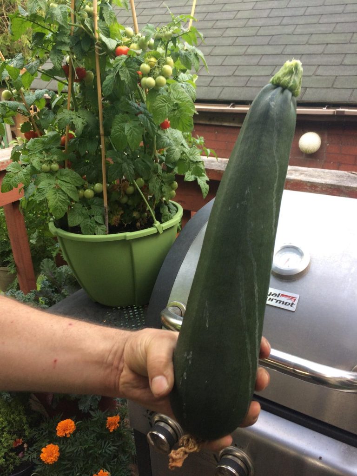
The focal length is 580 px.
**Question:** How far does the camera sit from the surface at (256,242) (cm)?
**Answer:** 97 centimetres

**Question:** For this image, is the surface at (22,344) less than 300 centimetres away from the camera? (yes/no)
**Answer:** yes

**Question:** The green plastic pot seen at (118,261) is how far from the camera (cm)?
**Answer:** 153 centimetres

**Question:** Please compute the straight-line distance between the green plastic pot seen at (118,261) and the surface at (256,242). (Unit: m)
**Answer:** 0.64 metres

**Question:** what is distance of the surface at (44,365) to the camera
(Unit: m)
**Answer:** 1.25 metres

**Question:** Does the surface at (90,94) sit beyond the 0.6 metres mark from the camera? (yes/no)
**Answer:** yes

